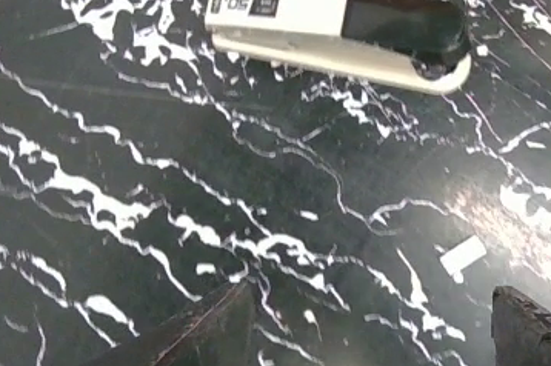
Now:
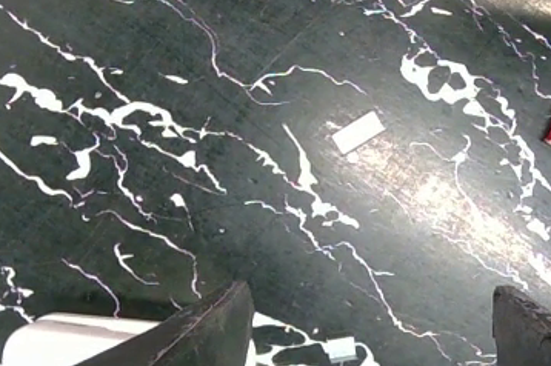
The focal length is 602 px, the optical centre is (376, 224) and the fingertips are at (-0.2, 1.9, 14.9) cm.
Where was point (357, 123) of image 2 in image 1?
[461, 247]
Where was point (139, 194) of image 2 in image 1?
[279, 312]
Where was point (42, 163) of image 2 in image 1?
[204, 287]
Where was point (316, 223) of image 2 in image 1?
[427, 336]
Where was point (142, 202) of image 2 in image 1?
[281, 318]
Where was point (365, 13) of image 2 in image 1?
[467, 151]
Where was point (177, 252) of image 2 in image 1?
[309, 361]
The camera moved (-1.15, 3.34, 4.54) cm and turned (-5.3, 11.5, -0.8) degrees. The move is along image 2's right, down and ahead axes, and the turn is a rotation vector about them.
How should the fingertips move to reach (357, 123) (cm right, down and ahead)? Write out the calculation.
Same point in image 1: (461, 247)
Lens distortion: small
With the camera's turn undone = (461, 247) rotated by (5.3, -11.5, 0.8) degrees = (340, 191)
Disparity in y = 191 - 123 = 68 px
Pixels from centre = 191 - 224 = -33 px
Depth = (focal length × move down - pixels from centre × move ahead) / disparity = (602 × 3.34 - (-33) × 4.54) / 68 = (2010.68 - (-149.82)) / 68 = 2160.5 / 68 = 31.8 cm
Right of the camera = (x - centre x) × depth / focal length = (357 - 376) × 31.8 / 602 = -1.0 cm
Down from the camera = (y - centre y) × depth / focal length = (123 - 224) × 31.8 / 602 = -5.3 cm
From the fingertips = (right, down, depth) - fingertips = (-1.0, -5.3, 31.8) - (-0.2, 1.9, 14.9) = (-0.8, -7.2, 16.9) cm
If I closed now, would that point be between the fingertips? no
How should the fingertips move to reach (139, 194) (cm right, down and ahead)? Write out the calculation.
Same point in image 1: (279, 312)
Lens distortion: small
With the camera's turn undone = (279, 312) rotated by (5.3, -11.5, 0.8) degrees = (150, 257)
Disparity in y = 257 - 194 = 63 px
Pixels from centre = 257 - 224 = 33 px
Depth = (focal length × move down - pixels from centre × move ahead) / disparity = (602 × 3.34 - 33 × 4.54) / 63 = (2010.68 - 149.82) / 63 = 1860.86 / 63 = 29.5 cm
Right of the camera = (x - centre x) × depth / focal length = (139 - 376) × 29.5 / 602 = -11.6 cm
Down from the camera = (y - centre y) × depth / focal length = (194 - 224) × 29.5 / 602 = -1.5 cm
From the fingertips = (right, down, depth) - fingertips = (-11.6, -1.5, 29.5) - (-0.2, 1.9, 14.9) = (-11.4, -3.4, 14.6) cm
If I closed now, would that point be between the fingertips? no
